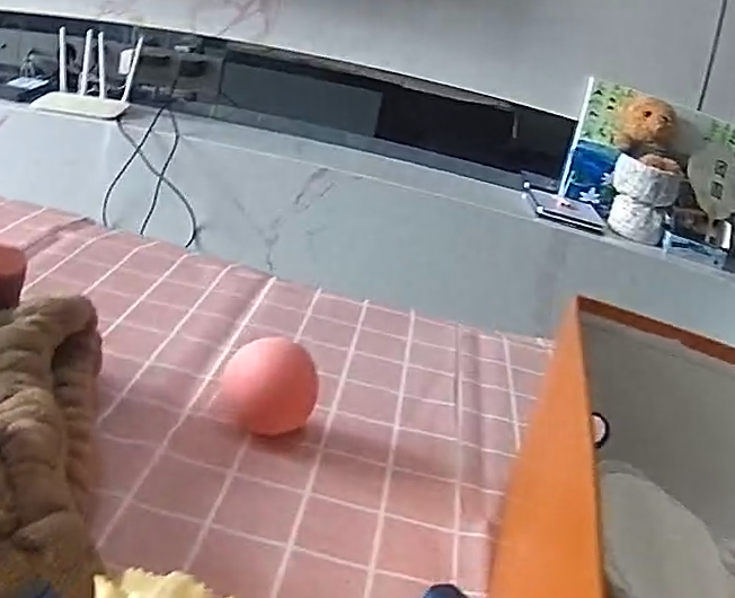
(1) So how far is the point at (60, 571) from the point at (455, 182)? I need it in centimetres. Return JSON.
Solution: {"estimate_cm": 150}
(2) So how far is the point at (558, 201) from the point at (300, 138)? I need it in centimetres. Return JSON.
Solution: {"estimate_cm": 55}
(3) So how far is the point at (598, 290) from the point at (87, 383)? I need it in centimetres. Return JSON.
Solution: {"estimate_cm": 133}
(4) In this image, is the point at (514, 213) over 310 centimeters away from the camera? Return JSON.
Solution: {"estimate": false}
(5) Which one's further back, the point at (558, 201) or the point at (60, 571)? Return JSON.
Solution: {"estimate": "point at (558, 201)"}
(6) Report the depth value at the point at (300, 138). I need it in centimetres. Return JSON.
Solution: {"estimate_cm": 175}
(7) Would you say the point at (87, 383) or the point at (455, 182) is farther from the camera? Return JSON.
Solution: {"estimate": "point at (455, 182)"}
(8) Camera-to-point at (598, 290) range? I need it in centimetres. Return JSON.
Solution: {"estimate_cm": 161}
